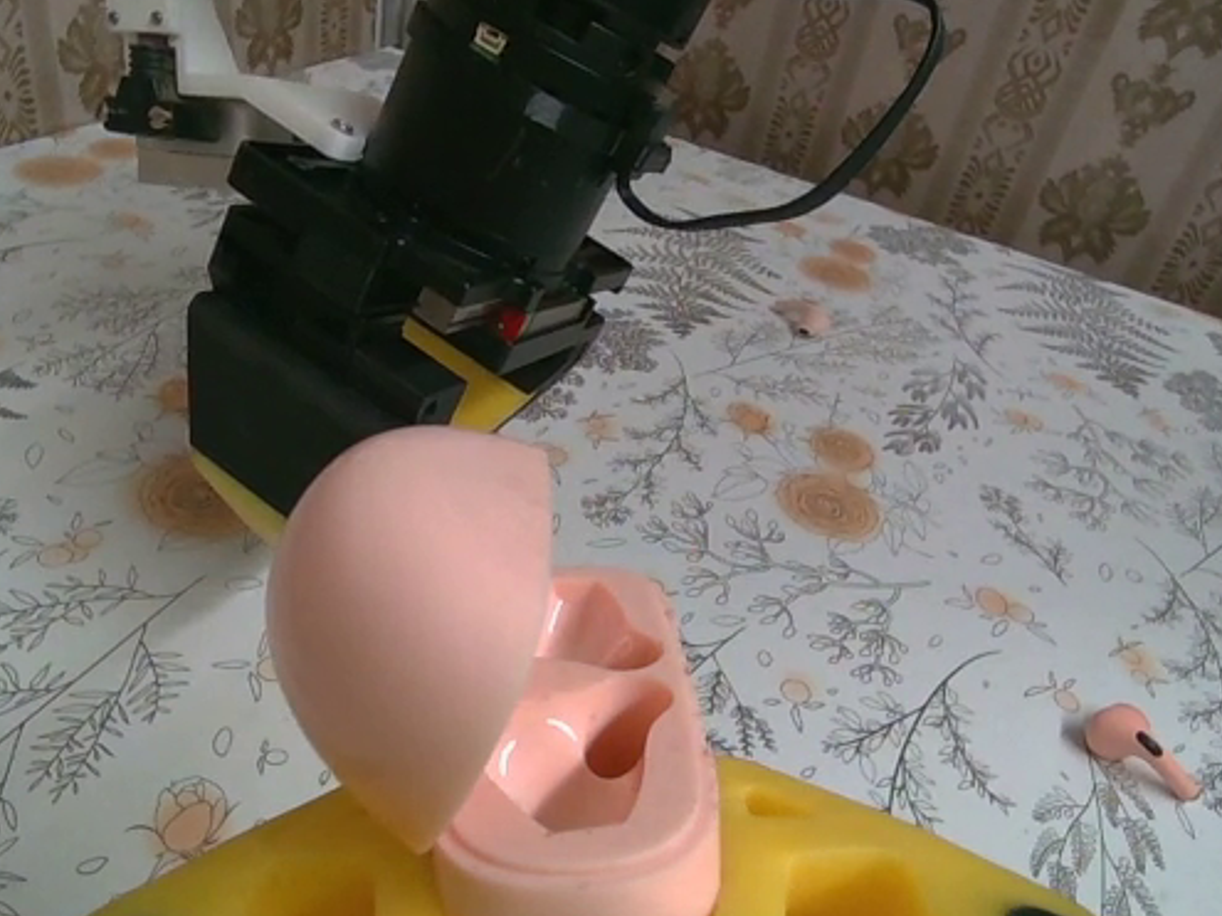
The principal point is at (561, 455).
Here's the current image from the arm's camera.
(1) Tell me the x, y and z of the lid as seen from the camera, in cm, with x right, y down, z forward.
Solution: (-1.0, 0.7, 6.3)
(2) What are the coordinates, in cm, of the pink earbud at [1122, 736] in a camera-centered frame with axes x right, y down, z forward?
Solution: (16.1, 8.1, 27.3)
